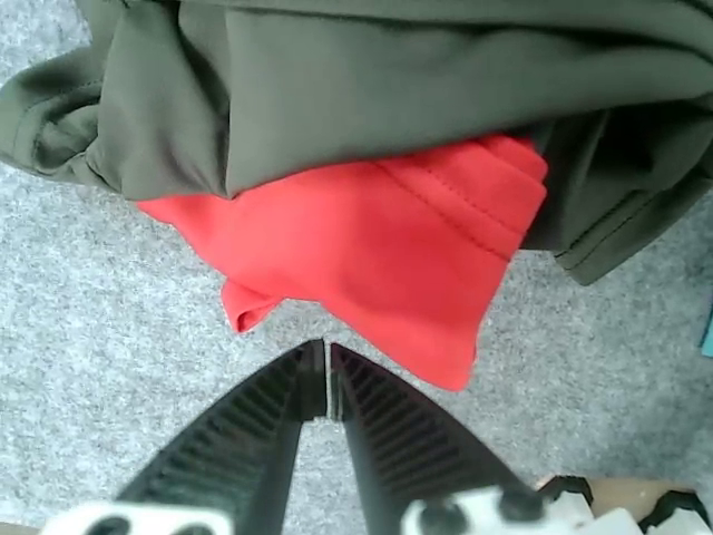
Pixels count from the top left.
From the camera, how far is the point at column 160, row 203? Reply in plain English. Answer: Roughly 7.0 inches.
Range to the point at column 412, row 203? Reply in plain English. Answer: Its depth is about 4.9 inches.
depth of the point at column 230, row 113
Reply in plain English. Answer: Estimated at 6.1 inches.
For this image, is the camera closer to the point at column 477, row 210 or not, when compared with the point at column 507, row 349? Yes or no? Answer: yes
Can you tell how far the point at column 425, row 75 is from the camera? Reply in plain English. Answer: It's roughly 4.6 inches from the lens.
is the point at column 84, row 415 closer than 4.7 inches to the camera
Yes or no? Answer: no
